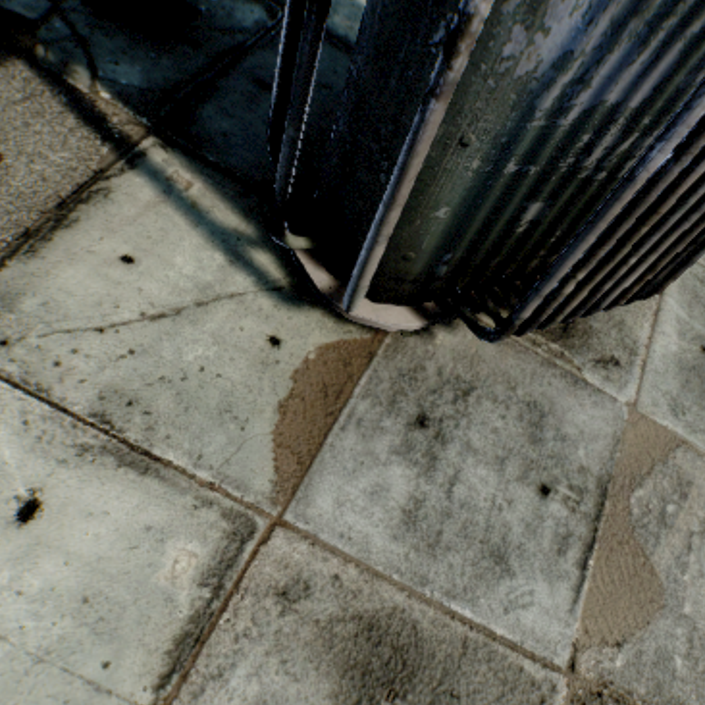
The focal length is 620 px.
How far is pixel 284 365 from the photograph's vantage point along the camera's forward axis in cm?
389

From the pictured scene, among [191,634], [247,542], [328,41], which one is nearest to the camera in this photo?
[191,634]

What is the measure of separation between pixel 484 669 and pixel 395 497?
1.06 meters

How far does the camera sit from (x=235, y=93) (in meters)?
5.00

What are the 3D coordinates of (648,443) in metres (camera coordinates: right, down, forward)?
(2.19, 0.68, 4.27)

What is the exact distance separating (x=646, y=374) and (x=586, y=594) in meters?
1.90

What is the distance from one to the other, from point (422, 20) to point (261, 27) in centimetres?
329

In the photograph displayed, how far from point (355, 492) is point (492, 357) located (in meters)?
1.46

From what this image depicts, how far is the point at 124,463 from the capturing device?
337 cm

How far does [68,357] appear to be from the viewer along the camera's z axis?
11.8 ft

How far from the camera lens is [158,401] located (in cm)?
358

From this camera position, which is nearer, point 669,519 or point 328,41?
point 669,519

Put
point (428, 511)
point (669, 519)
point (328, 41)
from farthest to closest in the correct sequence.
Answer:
1. point (328, 41)
2. point (669, 519)
3. point (428, 511)

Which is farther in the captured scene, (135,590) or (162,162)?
(162,162)

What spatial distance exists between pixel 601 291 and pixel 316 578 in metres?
2.40

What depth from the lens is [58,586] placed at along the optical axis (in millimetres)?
3004

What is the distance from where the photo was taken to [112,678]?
2851 millimetres

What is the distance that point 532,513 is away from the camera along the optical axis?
12.4 ft

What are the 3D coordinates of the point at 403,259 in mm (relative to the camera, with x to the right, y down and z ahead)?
(324, -541, 3686)

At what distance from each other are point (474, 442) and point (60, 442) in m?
2.37

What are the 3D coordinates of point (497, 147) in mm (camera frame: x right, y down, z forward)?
(719, -982, 2992)

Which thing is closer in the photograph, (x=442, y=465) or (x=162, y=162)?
(x=442, y=465)

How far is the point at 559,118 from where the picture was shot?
9.77 feet
